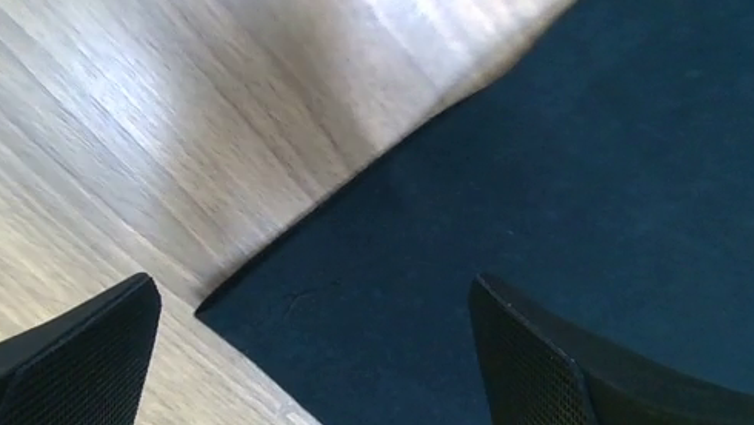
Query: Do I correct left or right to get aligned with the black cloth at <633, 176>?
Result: Right, judging by the image.
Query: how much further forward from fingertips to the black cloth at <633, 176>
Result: Approximately 43mm.
